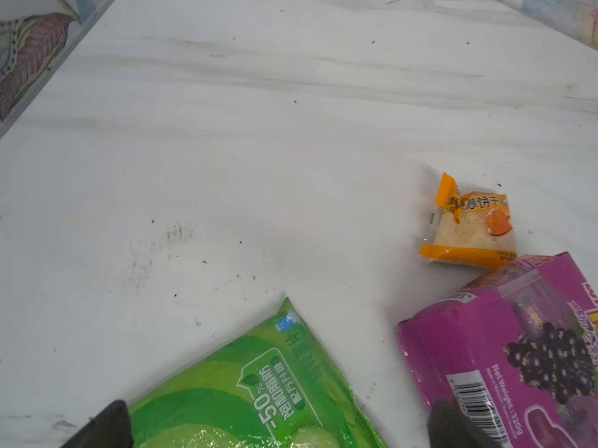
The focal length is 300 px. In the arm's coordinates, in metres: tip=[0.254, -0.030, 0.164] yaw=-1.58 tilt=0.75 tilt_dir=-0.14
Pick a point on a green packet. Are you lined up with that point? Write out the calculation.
Green packet: pixel (259, 445)
Where the gripper would land if lowered vertically: (256, 375)
Offset right in the image ≈ 0.002 m
Offset up in the image ≈ -0.041 m
Image right, in the arm's axes = (cos(yaw), sin(yaw)) = (cos(-1.58), sin(-1.58)) = (-0.009, -1.000)
Image up, in the arm's axes = (-sin(yaw), cos(yaw)) = (1.000, -0.009)
Move = offset right × image right + offset up × image up = 0.002 × (-0.009, -1.000) + (-0.041) × (1.000, -0.009) = (-0.041, -0.002) m
New position = tip + move = (0.254, -0.030) + (-0.041, -0.002) = (0.213, -0.032) m
Distance to move = √((-0.041)² + (-0.002)²) = 0.041 m
Lined up (within 0.02 m)? 0.041 ≥ 0.02, so no
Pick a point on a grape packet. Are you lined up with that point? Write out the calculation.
Grape packet: pixel (516, 348)
Where the gripper would land if lowered vertically: (256, 375)
Offset right in the image ≈ 0.174 m
Offset up in the image ≈ 0.016 m
Image right, in the arm's axes = (cos(yaw), sin(yaw)) = (cos(-1.58), sin(-1.58)) = (-0.009, -1.000)
Image up, in the arm's axes = (-sin(yaw), cos(yaw)) = (1.000, -0.009)
Move = offset right × image right + offset up × image up = 0.174 × (-0.009, -1.000) + 0.016 × (1.000, -0.009) = (0.014, -0.174) m
New position = tip + move = (0.254, -0.030) + (0.014, -0.174) = (0.268, -0.204) m
Distance to move = √(0.014² + (-0.174)²) = 0.175 m
Lined up (within 0.02 m)? 0.175 ≥ 0.02, so no
